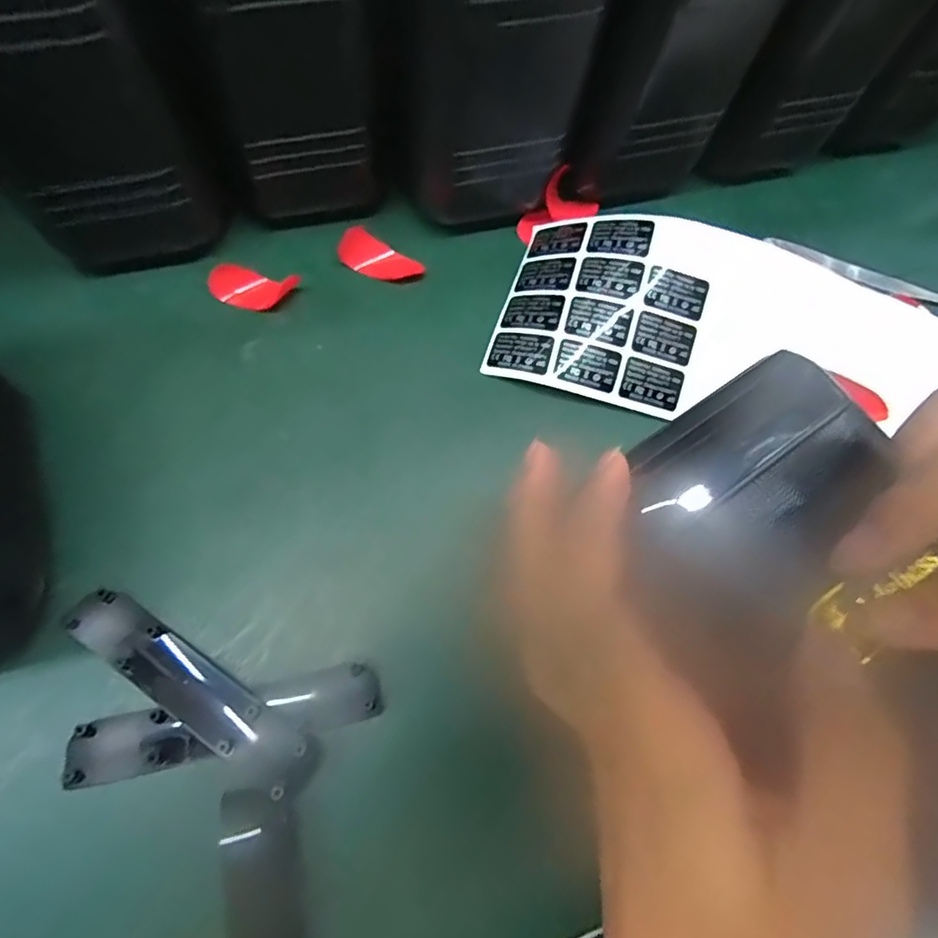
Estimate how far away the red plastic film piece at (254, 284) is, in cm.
26.3
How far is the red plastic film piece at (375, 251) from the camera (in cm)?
27.6
